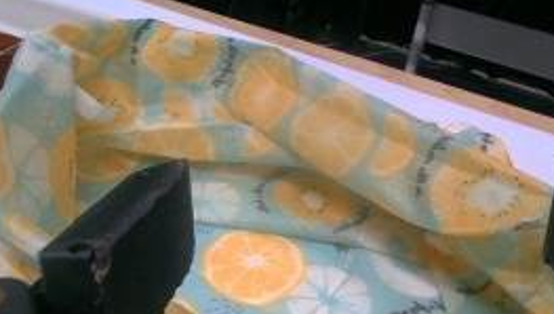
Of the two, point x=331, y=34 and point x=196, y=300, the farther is point x=331, y=34.
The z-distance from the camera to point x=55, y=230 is twenty centimetres.
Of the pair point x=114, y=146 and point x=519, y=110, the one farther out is point x=519, y=110.
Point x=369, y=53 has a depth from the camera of two hundred six centimetres.
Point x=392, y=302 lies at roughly twenty-two centimetres from the camera.
